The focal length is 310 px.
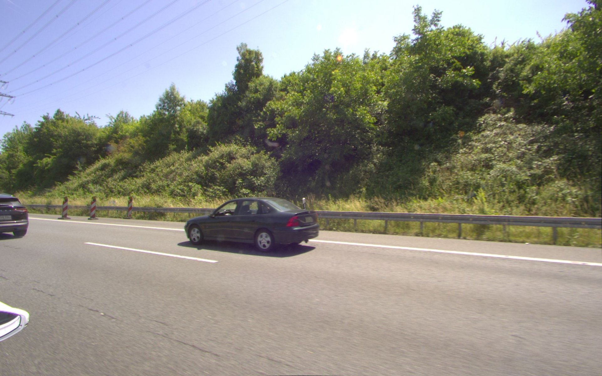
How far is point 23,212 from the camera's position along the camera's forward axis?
11218mm

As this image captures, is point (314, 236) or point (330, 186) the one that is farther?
point (330, 186)

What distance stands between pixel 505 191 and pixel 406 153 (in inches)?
254

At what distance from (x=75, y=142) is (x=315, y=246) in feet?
148

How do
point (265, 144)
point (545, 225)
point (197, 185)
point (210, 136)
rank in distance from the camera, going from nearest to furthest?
1. point (545, 225)
2. point (197, 185)
3. point (265, 144)
4. point (210, 136)

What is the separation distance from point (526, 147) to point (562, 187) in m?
3.65

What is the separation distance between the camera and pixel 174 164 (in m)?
29.8

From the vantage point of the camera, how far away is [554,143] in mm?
14223

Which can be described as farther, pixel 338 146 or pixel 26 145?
pixel 26 145

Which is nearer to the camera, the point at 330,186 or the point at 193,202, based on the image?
the point at 330,186

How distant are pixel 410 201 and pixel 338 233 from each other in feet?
15.5

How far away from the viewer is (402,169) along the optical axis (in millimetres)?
17028

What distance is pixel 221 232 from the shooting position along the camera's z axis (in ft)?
29.1

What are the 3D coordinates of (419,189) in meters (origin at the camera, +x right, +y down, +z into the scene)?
(5.80, -0.20, 15.18)

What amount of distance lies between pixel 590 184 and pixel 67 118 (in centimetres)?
6163

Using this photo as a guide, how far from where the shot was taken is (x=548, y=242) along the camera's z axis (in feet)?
31.4

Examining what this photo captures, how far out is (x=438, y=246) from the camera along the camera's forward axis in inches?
353

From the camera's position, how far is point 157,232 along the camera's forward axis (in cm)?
1260

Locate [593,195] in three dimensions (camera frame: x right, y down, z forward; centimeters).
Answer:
(1046, 4, 1102)

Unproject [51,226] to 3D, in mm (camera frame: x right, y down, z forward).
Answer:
(-12414, 1552, 15274)

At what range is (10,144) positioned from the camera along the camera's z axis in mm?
60631

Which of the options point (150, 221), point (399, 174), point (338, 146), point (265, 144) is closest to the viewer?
point (399, 174)

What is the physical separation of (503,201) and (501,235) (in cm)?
313
